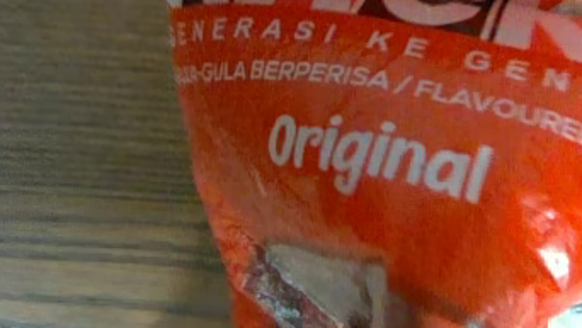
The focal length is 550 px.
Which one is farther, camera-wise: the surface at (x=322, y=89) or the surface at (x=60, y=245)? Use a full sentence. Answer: Between the surface at (x=322, y=89) and the surface at (x=60, y=245), the more distant from the lens is the surface at (x=60, y=245).
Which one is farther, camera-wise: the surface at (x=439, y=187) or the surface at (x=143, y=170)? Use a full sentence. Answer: Between the surface at (x=439, y=187) and the surface at (x=143, y=170), the more distant from the lens is the surface at (x=143, y=170).
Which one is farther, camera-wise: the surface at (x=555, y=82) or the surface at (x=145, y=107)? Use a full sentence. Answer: Between the surface at (x=555, y=82) and the surface at (x=145, y=107), the more distant from the lens is the surface at (x=145, y=107).
